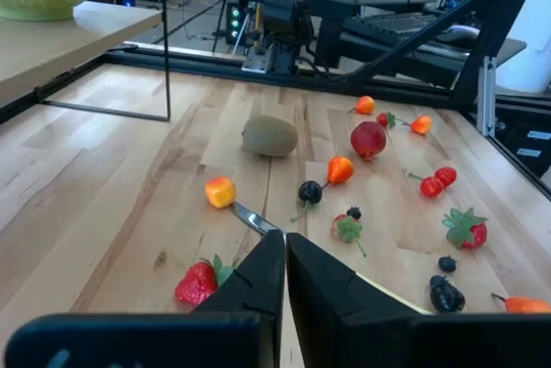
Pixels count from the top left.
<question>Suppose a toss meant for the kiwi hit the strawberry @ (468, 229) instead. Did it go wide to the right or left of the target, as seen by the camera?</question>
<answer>right</answer>
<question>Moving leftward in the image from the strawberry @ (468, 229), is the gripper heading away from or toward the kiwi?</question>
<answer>toward</answer>
